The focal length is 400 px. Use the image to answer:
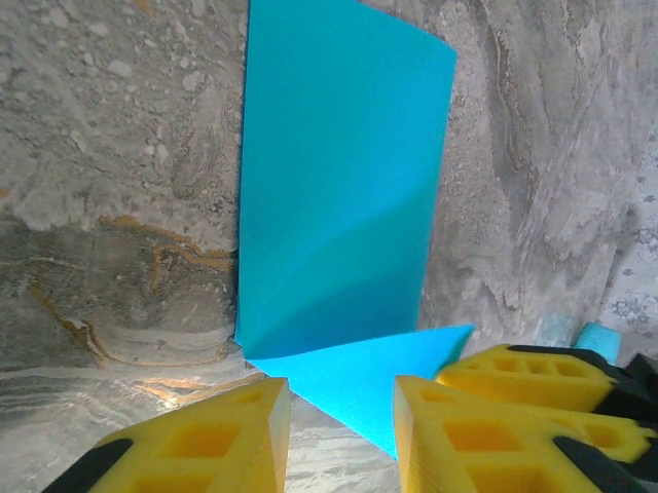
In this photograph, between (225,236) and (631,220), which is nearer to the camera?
(225,236)

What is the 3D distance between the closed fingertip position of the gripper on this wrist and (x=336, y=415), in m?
0.066

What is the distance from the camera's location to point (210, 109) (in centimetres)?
10.0

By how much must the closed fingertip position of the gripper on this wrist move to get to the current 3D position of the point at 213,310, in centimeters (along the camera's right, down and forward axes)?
(-3.5, -1.7, 2.1)

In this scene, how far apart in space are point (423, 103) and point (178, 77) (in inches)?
3.90

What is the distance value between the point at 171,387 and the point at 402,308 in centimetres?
10.4

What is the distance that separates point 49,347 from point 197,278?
0.117 feet

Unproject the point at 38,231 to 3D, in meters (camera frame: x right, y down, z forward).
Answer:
(-0.059, -0.003, 0.080)

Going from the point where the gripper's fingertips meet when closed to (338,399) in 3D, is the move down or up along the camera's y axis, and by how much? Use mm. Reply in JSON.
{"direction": "down", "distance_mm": 21}

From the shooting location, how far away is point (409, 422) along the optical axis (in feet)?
0.241

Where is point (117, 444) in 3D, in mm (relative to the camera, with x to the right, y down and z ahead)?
(-34, 31, 62)

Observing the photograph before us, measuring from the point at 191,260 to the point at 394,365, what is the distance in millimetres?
86

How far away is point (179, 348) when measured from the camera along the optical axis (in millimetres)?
109

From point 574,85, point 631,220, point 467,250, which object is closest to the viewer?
point 467,250

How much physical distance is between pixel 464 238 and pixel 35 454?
0.632ft

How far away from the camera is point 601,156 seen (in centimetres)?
38.6

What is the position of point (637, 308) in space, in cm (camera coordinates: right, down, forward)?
(45.8, 9.3, 60.1)

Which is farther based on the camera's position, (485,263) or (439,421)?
(485,263)

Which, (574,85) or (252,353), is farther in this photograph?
(574,85)

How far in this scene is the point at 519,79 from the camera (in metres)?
0.220

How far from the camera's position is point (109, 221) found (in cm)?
8.9

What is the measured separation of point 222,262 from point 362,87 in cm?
7.3

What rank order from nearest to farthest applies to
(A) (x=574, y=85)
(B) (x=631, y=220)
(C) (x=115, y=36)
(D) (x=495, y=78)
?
(C) (x=115, y=36)
(D) (x=495, y=78)
(A) (x=574, y=85)
(B) (x=631, y=220)

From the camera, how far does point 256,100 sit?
10.8cm

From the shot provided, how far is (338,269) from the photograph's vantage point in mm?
146

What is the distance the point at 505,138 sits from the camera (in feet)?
0.732

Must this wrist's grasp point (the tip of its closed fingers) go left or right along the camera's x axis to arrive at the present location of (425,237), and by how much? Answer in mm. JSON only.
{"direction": "right", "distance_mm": 40}
